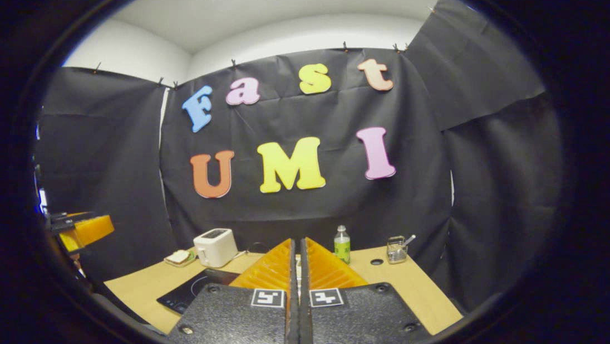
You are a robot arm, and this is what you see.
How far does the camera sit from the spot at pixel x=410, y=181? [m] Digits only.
0.852
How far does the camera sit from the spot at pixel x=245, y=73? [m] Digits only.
1.063
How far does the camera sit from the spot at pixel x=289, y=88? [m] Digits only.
1.017
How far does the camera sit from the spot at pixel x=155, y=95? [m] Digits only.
0.888
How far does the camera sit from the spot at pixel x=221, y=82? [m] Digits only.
1.028
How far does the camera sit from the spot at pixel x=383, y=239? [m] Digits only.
0.843
